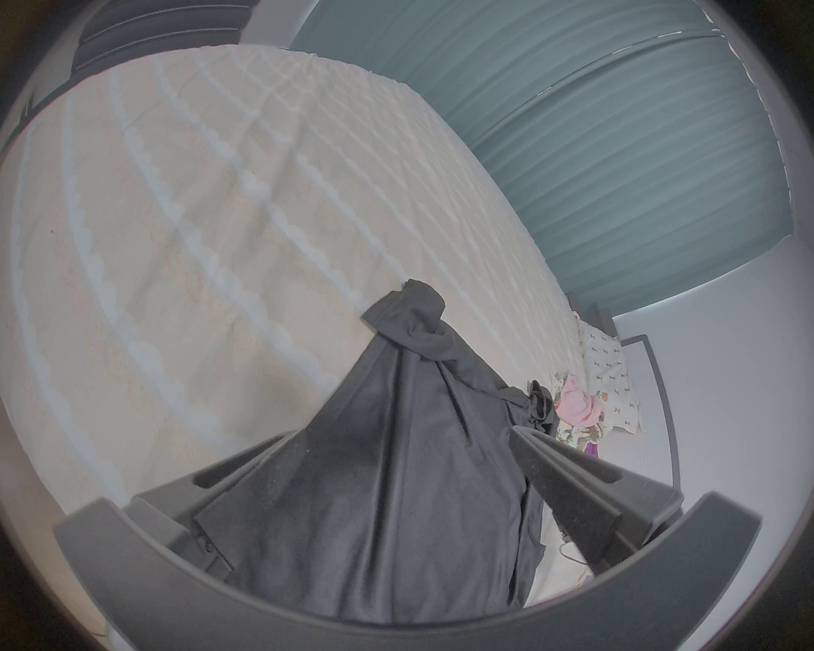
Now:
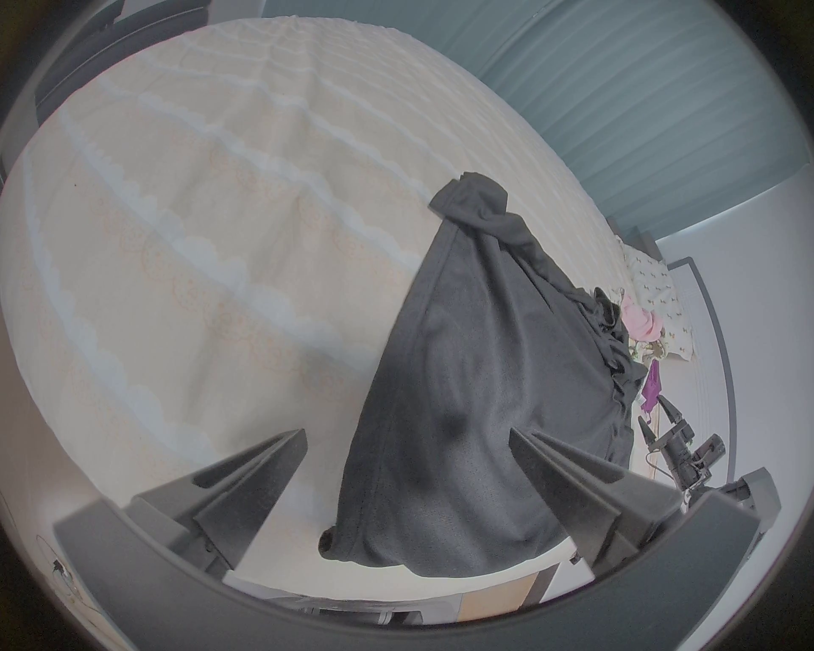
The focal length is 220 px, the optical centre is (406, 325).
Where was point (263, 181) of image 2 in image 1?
[208, 292]
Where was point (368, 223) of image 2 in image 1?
[295, 347]
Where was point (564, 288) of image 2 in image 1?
[490, 390]
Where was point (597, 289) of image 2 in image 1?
[534, 382]
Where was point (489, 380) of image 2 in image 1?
[385, 489]
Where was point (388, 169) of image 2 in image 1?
[330, 280]
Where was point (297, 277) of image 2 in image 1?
[226, 399]
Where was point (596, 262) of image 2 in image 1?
[541, 348]
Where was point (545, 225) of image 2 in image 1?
[489, 322]
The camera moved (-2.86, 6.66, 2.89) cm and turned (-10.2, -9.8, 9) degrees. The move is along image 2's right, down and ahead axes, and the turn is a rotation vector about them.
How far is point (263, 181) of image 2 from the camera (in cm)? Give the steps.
In image 1: (208, 292)
Lens distortion: too large to triangulate
Estimated depth ≈ 10.9 cm
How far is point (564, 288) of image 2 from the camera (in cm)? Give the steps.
In image 1: (490, 390)
Lens distortion: too large to triangulate
Estimated depth ≈ 25.1 cm
